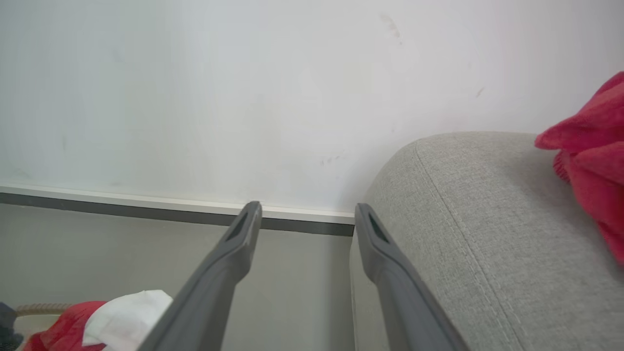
1. How far does the spot at (149, 182) sit from the spot at (155, 224) (centimetres)? Say it as you would aloud.
eleven centimetres
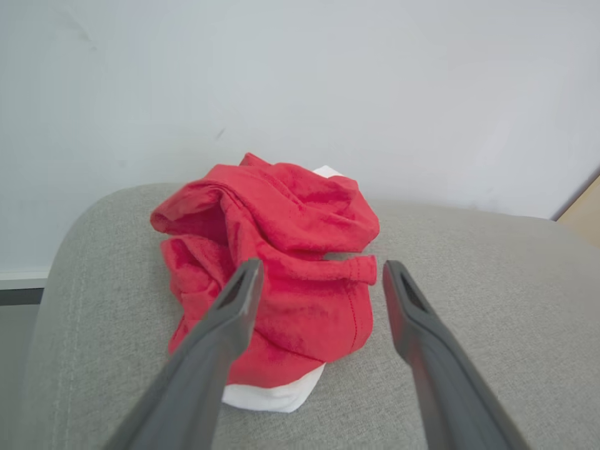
2. How far does the spot at (73, 365) sit from the spot at (103, 132) (centimetres)? Say it as you would aloud.
thirty-three centimetres
